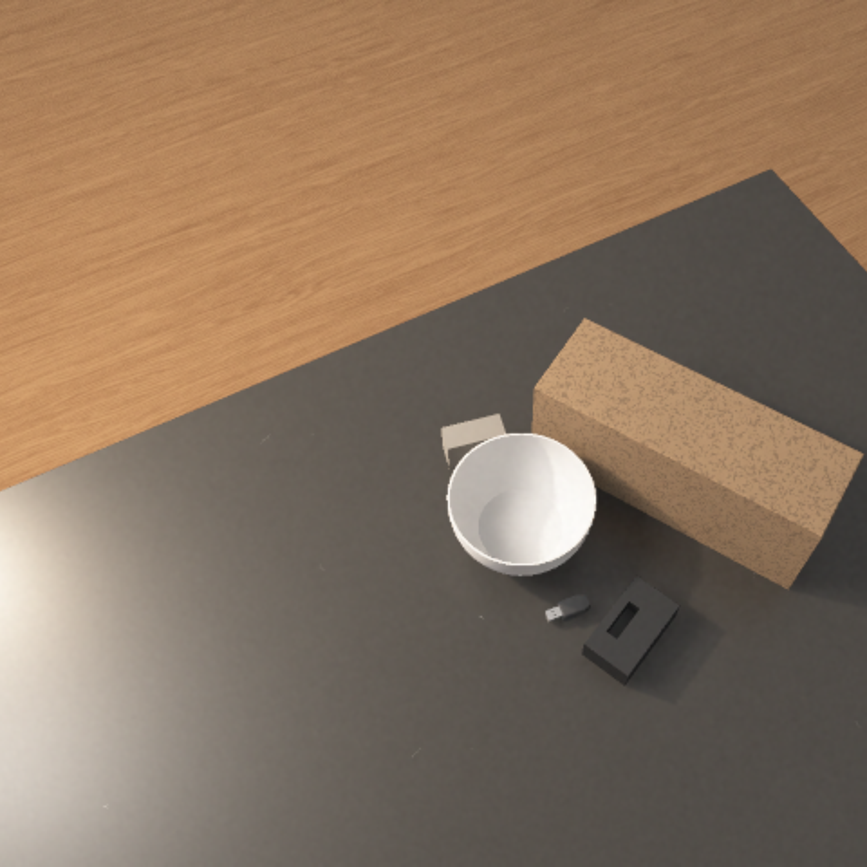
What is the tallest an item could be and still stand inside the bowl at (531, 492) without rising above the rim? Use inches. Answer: 2
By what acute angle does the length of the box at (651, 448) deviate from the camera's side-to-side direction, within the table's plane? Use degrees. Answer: 34
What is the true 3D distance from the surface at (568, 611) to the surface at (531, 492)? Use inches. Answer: 4
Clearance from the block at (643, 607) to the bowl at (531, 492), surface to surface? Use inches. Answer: 2
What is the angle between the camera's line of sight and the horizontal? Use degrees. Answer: 59
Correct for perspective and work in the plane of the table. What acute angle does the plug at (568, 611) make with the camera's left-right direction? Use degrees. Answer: 20
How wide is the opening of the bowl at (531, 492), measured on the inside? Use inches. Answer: 4
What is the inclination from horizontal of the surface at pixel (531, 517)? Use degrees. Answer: 0
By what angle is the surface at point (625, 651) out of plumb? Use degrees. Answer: 90
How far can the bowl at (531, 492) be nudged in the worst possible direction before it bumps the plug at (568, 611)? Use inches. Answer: 1
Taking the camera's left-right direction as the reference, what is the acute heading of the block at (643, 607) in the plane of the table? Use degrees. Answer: 50
